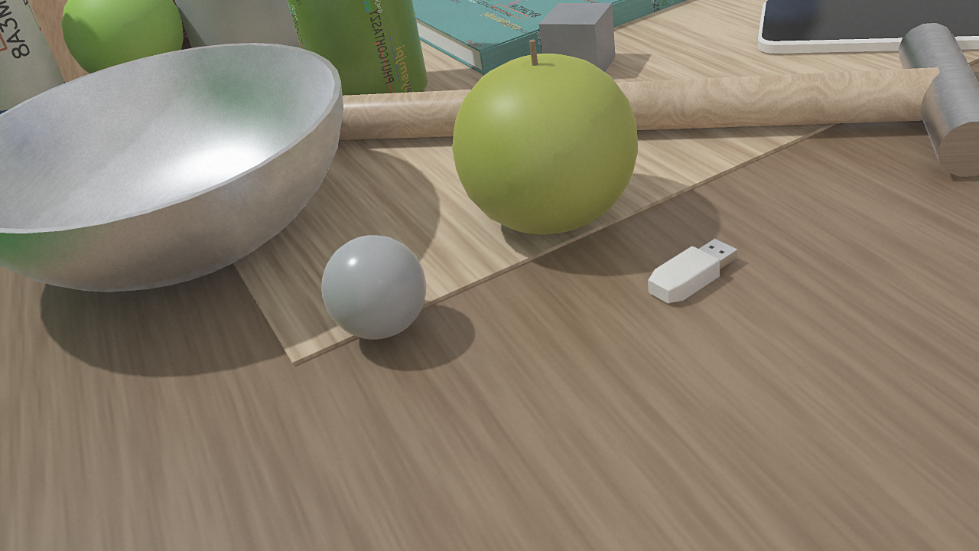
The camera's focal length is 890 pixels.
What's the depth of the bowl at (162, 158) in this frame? 0.482 m.
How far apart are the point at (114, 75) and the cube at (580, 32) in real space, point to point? 0.256 m.
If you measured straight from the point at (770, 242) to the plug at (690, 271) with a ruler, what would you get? 0.047 m.
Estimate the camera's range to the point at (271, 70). 0.471 m.
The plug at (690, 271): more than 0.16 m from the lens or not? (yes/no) Yes.
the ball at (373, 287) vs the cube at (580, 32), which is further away The cube.
